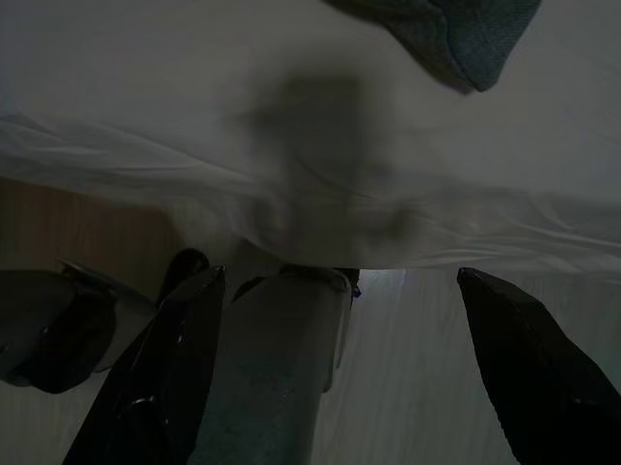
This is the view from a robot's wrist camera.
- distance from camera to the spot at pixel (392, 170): 0.22 m
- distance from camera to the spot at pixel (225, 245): 0.64 m
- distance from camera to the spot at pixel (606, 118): 0.19 m
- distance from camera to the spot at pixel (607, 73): 0.19 m
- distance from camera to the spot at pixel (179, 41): 0.19 m
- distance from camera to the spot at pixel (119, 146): 0.22 m
